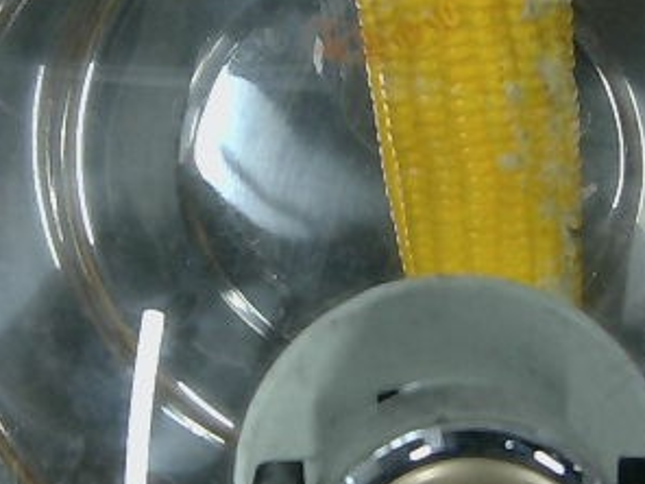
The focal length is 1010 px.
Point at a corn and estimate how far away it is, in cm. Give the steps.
Pixel: (465, 40)
Edge pixels: (370, 72), (572, 60)
Span in the image = √((572 - 370)² + (72 - 60)²) = 202 px
Actual span ≈ 4.8 cm
Depth = focal length × actual span / span in the image = 1010 × 4.8 / 202 = 24.0 cm
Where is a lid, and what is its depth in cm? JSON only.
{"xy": [103, 129], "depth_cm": 25.1}
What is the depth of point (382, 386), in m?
0.153
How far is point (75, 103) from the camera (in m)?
0.236
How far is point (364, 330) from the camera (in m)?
0.157
